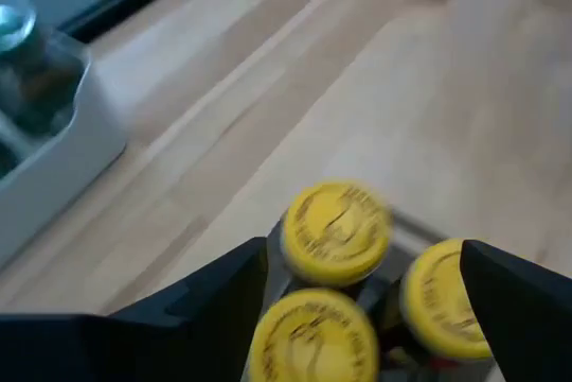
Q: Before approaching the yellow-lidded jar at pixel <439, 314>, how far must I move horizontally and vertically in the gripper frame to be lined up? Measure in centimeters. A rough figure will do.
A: To line the gripper up with the yellow-lidded jar at pixel <439, 314> in its own frame, it should move 4 centimeters to the right and 4 centimeters down.
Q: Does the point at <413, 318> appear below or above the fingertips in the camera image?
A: The point at <413, 318> appears below the fingertips in the camera image.
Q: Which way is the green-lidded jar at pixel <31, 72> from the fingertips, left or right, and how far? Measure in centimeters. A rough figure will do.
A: Roughly 20 centimeters to the left for the green-lidded jar at pixel <31, 72>.
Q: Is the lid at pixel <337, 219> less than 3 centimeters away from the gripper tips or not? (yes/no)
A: No.
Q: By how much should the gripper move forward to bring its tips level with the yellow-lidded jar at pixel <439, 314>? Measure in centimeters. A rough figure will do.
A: Approx. 2 centimeters.
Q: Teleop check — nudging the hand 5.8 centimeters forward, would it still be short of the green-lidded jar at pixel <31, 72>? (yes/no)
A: Yes.
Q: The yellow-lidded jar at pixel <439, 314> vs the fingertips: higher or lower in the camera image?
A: In the camera image, the yellow-lidded jar at pixel <439, 314> appears lower than the fingertips.
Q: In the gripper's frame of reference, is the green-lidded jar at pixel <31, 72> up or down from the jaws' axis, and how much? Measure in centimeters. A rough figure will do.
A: The up/down offset of the green-lidded jar at pixel <31, 72> from the tool axis, in the gripper frame, is 5 centimeters up.
